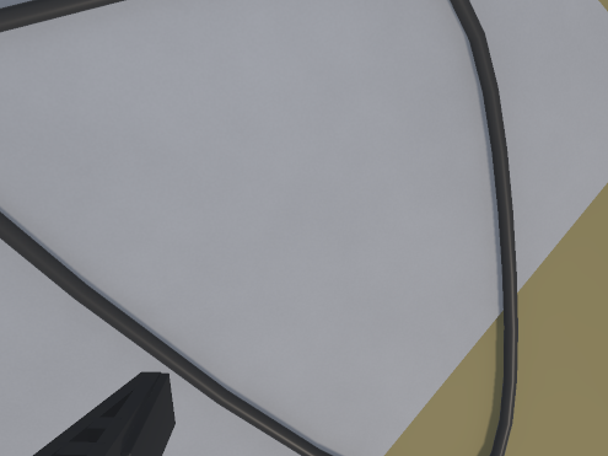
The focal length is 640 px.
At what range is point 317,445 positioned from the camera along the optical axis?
227 millimetres

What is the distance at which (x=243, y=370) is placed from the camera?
0.21m

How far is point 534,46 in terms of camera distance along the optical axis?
195mm

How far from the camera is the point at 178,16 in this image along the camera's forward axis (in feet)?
0.56

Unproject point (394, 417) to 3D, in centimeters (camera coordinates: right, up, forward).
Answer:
(3.3, -6.9, 23.1)

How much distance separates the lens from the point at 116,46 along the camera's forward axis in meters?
0.17

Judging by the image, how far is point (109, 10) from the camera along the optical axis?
0.543 ft

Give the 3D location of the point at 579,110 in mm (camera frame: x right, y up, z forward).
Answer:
(92, 39, 206)

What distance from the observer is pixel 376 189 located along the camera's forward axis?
199 mm

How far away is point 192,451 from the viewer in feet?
0.71

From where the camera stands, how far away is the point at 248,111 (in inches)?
7.16

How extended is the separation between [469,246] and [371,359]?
51 mm

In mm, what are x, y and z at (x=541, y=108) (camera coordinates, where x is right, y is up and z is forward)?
(77, 39, 203)

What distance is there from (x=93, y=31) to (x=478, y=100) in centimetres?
11.2
